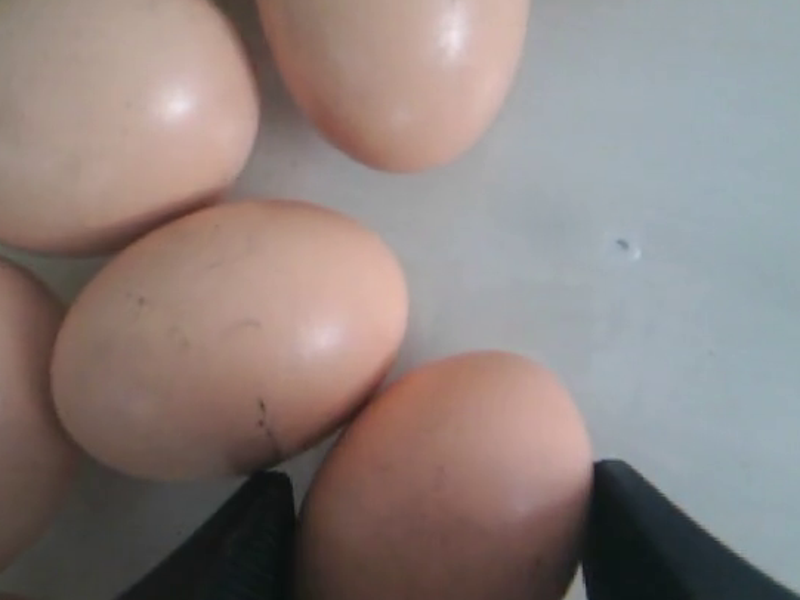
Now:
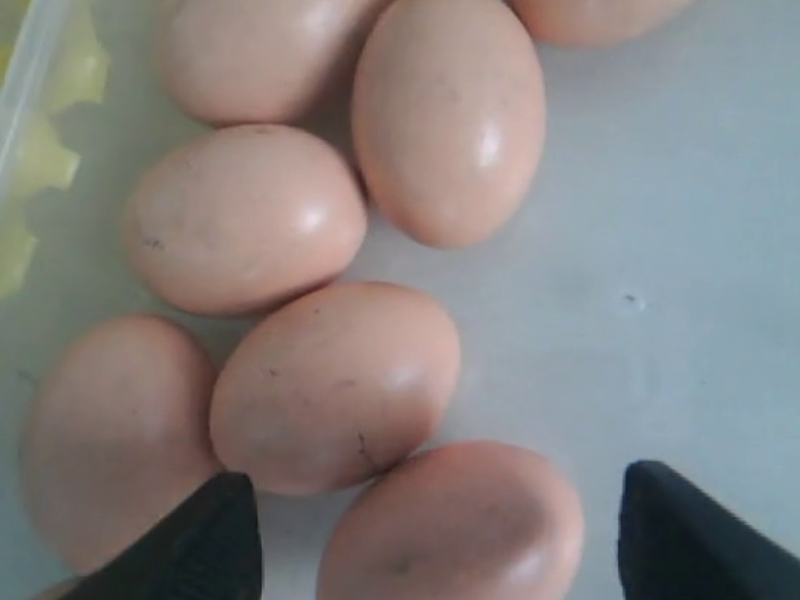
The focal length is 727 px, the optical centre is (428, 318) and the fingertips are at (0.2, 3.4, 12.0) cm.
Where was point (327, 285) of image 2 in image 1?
[212, 205]
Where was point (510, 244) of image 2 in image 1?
[475, 168]
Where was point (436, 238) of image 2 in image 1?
[382, 156]
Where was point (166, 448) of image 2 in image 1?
[2, 442]
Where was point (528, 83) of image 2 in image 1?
out of view
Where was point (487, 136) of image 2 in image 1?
[451, 21]
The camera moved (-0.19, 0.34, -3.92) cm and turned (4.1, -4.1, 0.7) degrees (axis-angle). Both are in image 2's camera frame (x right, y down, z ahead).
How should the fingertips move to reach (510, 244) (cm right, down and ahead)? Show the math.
In image 1: (475, 168)
Lens distortion: too large to triangulate
Depth ≈ 18.6 cm
Right of the camera = (x - centre x) * depth / focal length = (510 - 428) * 18.6 / 727 = 2.1 cm
Down from the camera = (y - centre y) * depth / focal length = (244 - 318) * 18.6 / 727 = -1.9 cm
From the fingertips = (right, down, depth) - fingertips = (2.1, -1.9, 18.6) - (0.2, 3.4, 12.0) = (1.9, -5.3, 6.6) cm
Between the fingers? no
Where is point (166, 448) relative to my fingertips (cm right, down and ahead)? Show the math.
In image 1: (2, 442)
Lens distortion: small
With the camera's turn undone = (2, 442) rotated by (-4.1, 4.1, -0.7) degrees = (65, 495)
Disparity in x = 65 - 166 = -101 px
Pixels from centre = 65 - 428 = -363 px
Depth = (focal length * move right - pixels from centre * move ahead) / disparity = (727 * (-0.19) - (-363) * (-3.92)) / (-101) = (-138.13 - 1422.96) / (-101) = -1561.09 / (-101) = 15.5 cm
Right of the camera = (x - centre x) * depth / focal length = (166 - 428) * 15.5 / 727 = -5.6 cm
Down from the camera = (y - centre y) * depth / focal length = (448 - 318) * 15.5 / 727 = 2.8 cm
From the fingertips = (right, down, depth) - fingertips = (-5.6, 2.8, 15.5) - (0.2, 3.4, 12.0) = (-5.8, -0.6, 3.5) cm
Between the fingers? no
